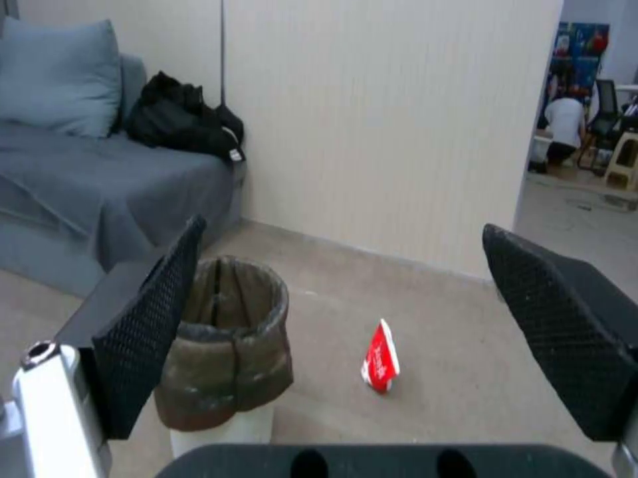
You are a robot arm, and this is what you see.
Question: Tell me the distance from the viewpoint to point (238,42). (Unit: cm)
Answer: roughly 143.2 cm

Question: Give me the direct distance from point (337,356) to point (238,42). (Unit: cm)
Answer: roughly 112.4 cm

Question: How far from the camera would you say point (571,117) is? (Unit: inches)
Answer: roughly 159.9 in

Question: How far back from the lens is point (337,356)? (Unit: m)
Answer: roughly 0.907 m

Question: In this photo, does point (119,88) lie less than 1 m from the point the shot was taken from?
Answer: no

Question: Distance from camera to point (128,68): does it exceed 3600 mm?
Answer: no

